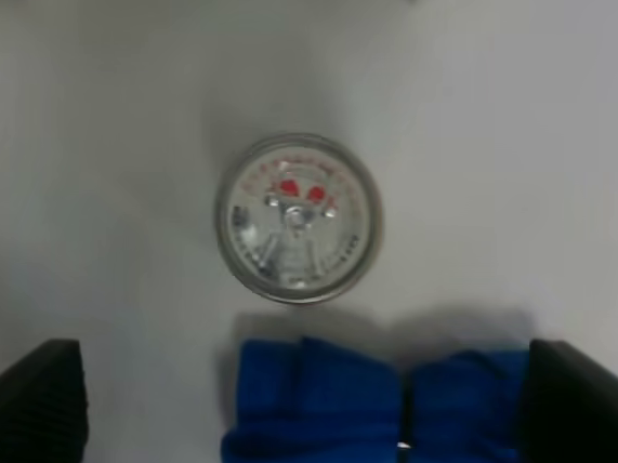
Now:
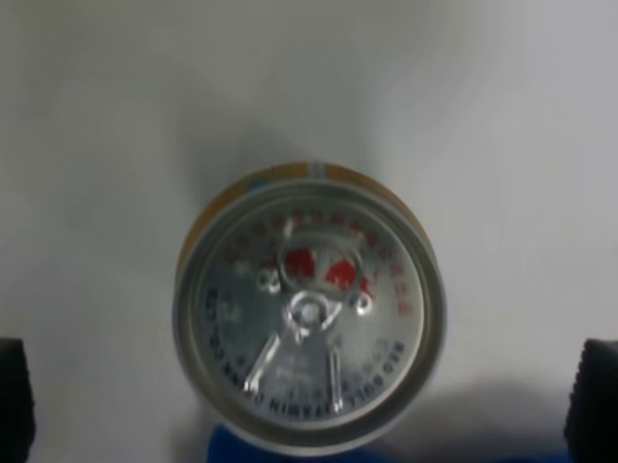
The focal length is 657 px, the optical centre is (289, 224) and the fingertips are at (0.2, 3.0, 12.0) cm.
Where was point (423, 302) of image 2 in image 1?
[368, 209]
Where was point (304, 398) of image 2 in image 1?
[297, 271]
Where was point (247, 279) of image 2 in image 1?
[257, 200]
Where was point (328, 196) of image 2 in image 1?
[305, 145]
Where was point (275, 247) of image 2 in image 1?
[274, 179]
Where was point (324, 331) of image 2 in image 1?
[307, 229]
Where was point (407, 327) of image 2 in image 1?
[359, 225]
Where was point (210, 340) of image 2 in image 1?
[237, 237]
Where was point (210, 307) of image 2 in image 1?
[236, 218]
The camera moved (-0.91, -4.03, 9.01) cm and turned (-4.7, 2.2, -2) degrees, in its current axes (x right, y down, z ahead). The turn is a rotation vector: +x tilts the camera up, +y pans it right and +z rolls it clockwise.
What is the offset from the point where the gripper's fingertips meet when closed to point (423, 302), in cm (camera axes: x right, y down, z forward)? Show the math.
Match in image 1: (368, 209)
Lens distortion: small
With the camera's turn undone = (368, 209) rotated by (4.7, -2.2, 2) degrees = (344, 157)
Disparity in y = 157 - 302 = -145 px
Pixels from centre = 157 - 224 = -67 px
Depth = (focal length × move down - pixels from centre × move ahead) / disparity = (657 × (-4.03) - (-67) × 9.01) / (-145) = (-2647.71 - (-603.67)) / (-145) = -2044.04 / (-145) = 14.1 cm
Right of the camera = (x - centre x) × depth / focal length = (423 - 289) × 14.1 / 657 = 2.9 cm
Down from the camera = (y - centre y) × depth / focal length = (302 - 224) × 14.1 / 657 = 1.7 cm
Offset = (right, down, depth) - fingertips = (2.9, 1.7, 14.1) - (0.2, 3.0, 12.0) = (2.7, -1.3, 2.1) cm
If I closed now, would that point be between the fingertips? no
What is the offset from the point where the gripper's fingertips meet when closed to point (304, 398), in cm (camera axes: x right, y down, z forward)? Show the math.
Match in image 1: (297, 271)
Lens distortion: small
With the camera's turn undone = (297, 271) rotated by (4.7, -2.2, 2) degrees = (271, 217)
Disparity in y = 217 - 398 = -181 px
Pixels from centre = 217 - 224 = -7 px
Depth = (focal length × move down - pixels from centre × move ahead) / disparity = (657 × (-4.03) - (-7) × 9.01) / (-181) = (-2647.71 - (-63.07)) / (-181) = -2584.64 / (-181) = 14.3 cm
Right of the camera = (x - centre x) × depth / focal length = (304 - 289) × 14.3 / 657 = 0.3 cm
Down from the camera = (y - centre y) × depth / focal length = (398 - 224) × 14.3 / 657 = 3.8 cm
Offset = (right, down, depth) - fingertips = (0.3, 3.8, 14.3) - (0.2, 3.0, 12.0) = (0.1, 0.8, 2.3) cm
If I closed now, would that point be between the fingertips? no
